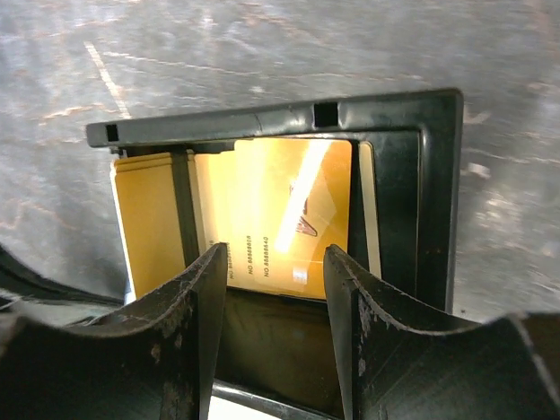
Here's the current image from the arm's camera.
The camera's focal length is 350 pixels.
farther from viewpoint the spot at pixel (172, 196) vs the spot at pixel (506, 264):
spot at pixel (172, 196)
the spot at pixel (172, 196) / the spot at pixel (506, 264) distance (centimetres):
16.9
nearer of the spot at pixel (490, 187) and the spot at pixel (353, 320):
spot at pixel (353, 320)
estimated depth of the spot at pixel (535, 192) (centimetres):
14.9
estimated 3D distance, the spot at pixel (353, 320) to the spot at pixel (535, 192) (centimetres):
11.3
